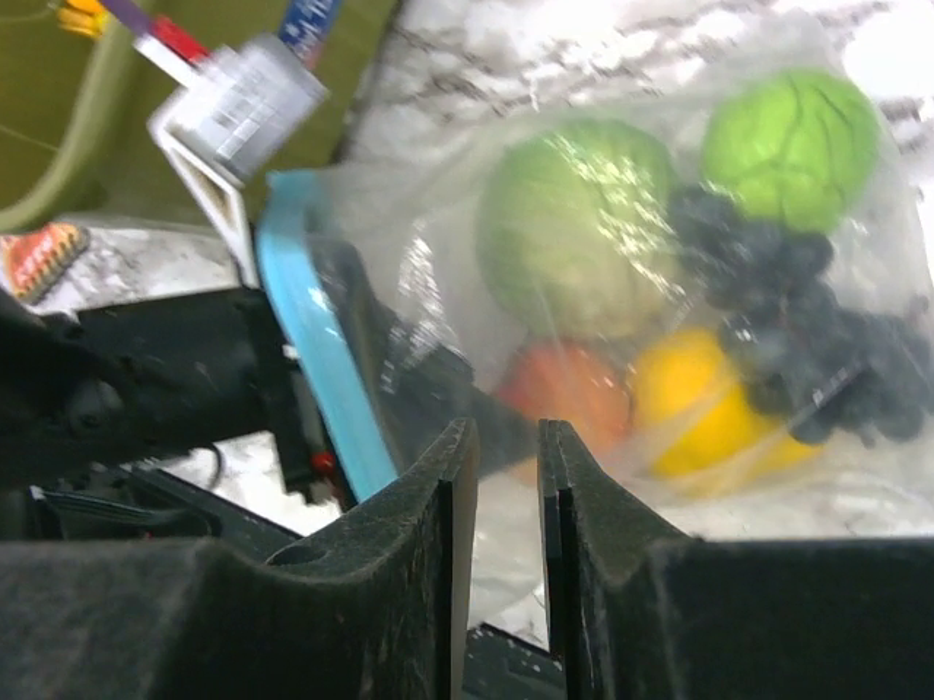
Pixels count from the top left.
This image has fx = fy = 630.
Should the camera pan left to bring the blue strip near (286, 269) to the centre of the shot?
Yes
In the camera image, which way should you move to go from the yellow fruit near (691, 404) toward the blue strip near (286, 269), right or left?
Left
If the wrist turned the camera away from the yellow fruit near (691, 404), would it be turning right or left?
Left
